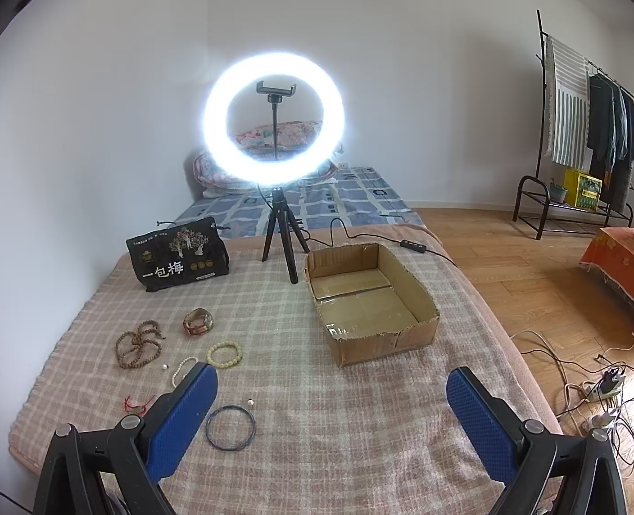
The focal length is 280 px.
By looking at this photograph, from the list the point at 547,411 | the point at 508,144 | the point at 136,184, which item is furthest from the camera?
the point at 508,144

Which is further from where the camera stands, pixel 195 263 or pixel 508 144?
pixel 508 144

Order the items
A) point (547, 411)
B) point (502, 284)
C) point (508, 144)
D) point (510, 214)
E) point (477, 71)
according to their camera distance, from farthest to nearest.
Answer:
point (510, 214), point (508, 144), point (477, 71), point (502, 284), point (547, 411)

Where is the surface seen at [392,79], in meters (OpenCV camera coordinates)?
(0.468, -1.172, 1.476)

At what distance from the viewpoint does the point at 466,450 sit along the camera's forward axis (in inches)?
9.29

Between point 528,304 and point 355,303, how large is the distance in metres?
0.914

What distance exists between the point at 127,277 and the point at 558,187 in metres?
2.433

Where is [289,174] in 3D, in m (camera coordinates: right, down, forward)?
(-0.055, -0.167, 0.541)

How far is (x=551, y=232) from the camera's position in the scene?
151.1cm

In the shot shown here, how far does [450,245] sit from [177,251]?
1327 millimetres

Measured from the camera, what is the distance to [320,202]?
1.100 m

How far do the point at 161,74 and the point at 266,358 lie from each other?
1.271m

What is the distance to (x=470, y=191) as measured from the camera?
1837 mm

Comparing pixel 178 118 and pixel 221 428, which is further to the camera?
pixel 178 118

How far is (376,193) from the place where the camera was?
121.0 cm

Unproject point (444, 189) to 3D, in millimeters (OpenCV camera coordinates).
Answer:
(925, -520, 1847)

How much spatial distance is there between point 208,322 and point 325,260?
26.6cm

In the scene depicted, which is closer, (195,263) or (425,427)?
(425,427)

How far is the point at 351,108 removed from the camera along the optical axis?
62.82 inches

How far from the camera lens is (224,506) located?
7.95 inches

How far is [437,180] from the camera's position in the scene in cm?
182.0

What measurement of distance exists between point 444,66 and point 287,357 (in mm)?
1973

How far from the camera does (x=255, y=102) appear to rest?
4.986 ft
